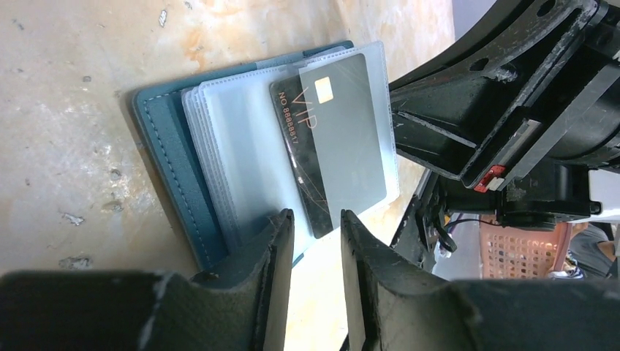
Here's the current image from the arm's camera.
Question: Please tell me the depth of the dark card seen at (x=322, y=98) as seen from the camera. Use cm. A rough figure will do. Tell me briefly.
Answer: 15 centimetres.

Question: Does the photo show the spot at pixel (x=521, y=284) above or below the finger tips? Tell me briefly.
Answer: In the photo, the spot at pixel (x=521, y=284) is below the finger tips.

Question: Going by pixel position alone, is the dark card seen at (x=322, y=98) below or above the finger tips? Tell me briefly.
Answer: In the frame, the dark card seen at (x=322, y=98) is above the finger tips.

